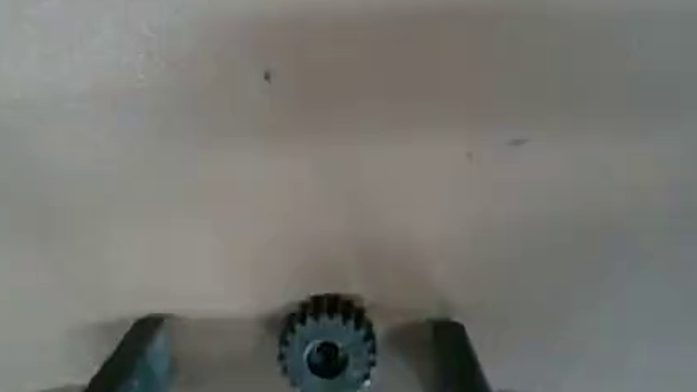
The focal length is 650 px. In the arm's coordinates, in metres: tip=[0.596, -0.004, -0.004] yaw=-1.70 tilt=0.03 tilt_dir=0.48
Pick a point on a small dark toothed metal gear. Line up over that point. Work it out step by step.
Small dark toothed metal gear: pixel (327, 349)
Going straight down, the gripper lands at: (300, 345)
Gap right in the picture ≈ 0.007 m
Gap up in the picture ≈ 0.004 m
Picture right, in the arm's axes = (cos(yaw), sin(yaw)) = (cos(-1.70), sin(-1.70)) = (-0.129, -0.992)
Picture up, in the arm's axes = (-sin(yaw), cos(yaw)) = (0.992, -0.129)
Move = gap right × picture right + gap up × picture up = 0.007 × (-0.129, -0.992) + 0.004 × (0.992, -0.129) = (0.003, -0.007) m
New position = tip + move = (0.596, -0.004) + (0.003, -0.007) = (0.599, -0.011) m
Distance to move = √(0.003² + (-0.007)²) = 0.008 m
Already lined up (within 0.02 m)? 0.008 < 0.02, so yes
